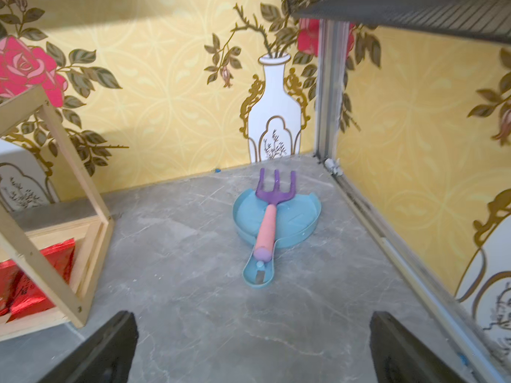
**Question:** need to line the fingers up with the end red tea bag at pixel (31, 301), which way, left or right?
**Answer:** left

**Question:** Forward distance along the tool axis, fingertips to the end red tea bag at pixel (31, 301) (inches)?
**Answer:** 5.8 in

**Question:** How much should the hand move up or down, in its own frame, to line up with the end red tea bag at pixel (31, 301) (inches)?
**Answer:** 6.8 in down

